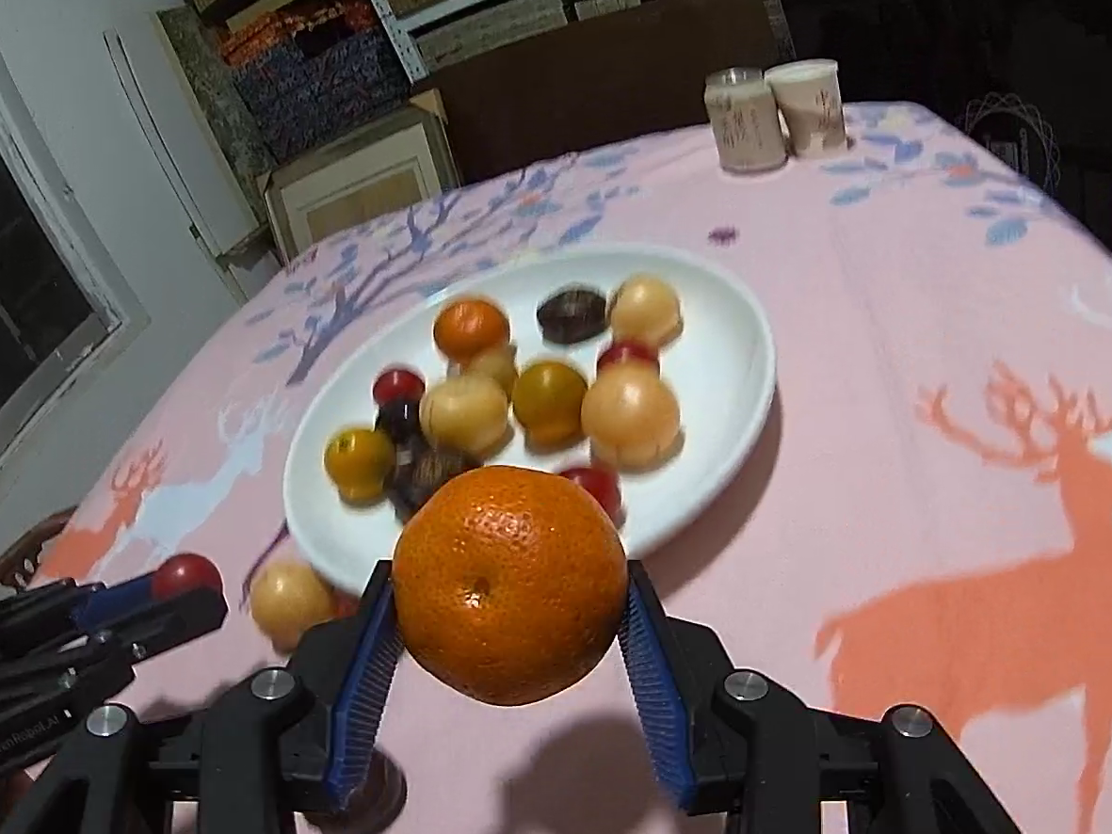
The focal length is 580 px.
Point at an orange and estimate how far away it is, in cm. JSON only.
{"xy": [510, 570], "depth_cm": 9.9}
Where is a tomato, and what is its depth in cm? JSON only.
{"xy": [359, 456], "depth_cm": 27.7}
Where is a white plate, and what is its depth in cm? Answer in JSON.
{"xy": [720, 362], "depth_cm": 27.0}
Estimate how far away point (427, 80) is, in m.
1.278
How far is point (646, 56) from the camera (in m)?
1.100
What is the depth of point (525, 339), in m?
0.360
